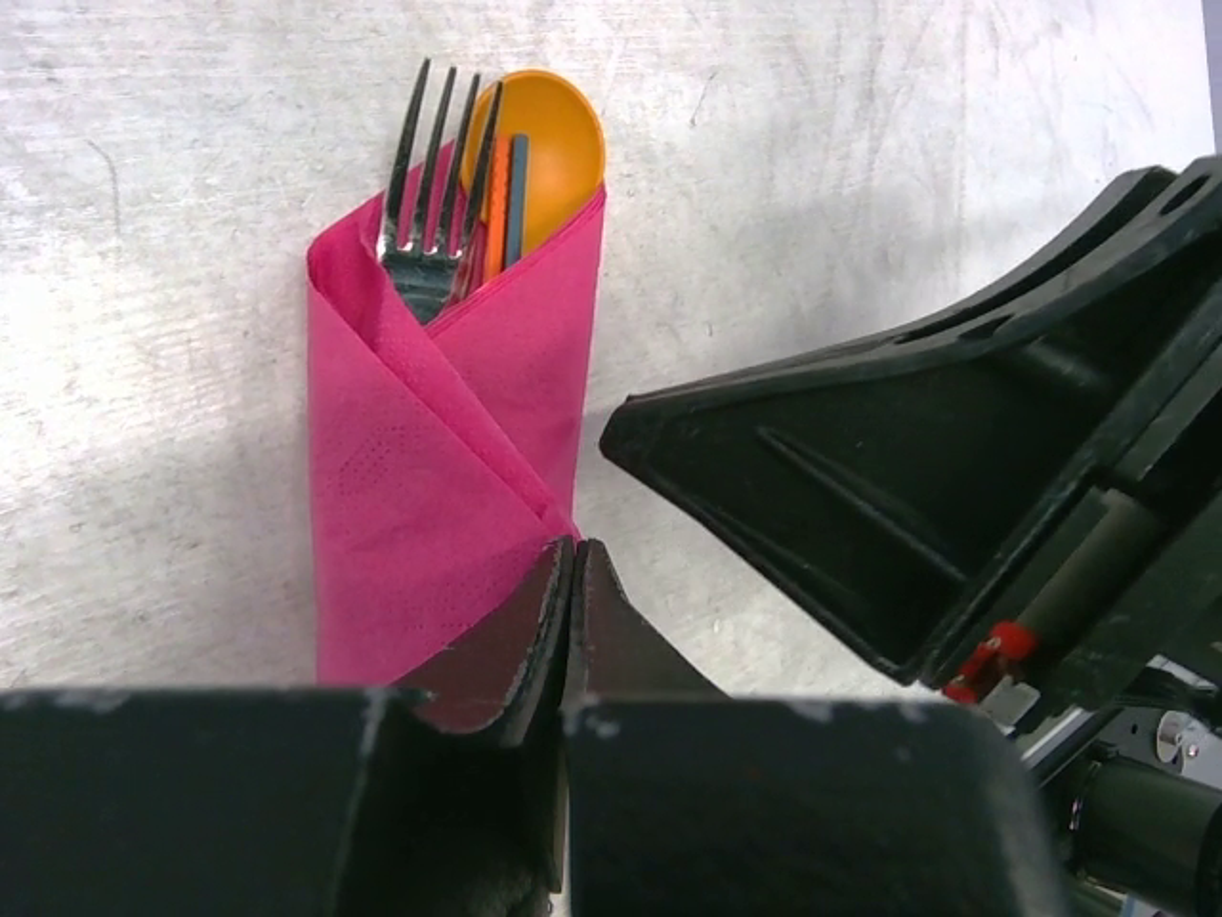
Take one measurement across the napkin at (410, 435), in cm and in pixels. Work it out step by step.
Physical size ≈ 7.3 cm
Edges: (310, 435), (577, 435)
Apparent size = 577 - 310 = 267 px
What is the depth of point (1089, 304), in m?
0.117
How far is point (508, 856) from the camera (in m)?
0.063
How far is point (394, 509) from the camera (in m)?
0.179
